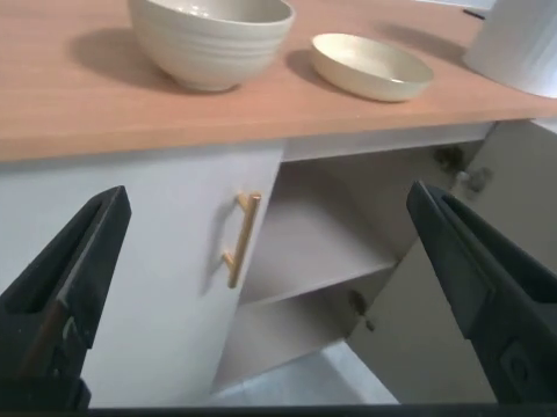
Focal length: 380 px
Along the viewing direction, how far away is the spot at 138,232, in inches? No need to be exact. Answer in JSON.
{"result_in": 13}
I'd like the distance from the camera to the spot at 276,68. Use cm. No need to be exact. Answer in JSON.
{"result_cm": 38}
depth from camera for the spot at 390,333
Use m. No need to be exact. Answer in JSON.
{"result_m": 0.78}
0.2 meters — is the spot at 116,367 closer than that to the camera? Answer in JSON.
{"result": false}
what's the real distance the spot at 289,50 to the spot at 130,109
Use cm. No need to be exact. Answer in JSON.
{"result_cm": 26}
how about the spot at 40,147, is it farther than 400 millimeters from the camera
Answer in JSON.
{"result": false}
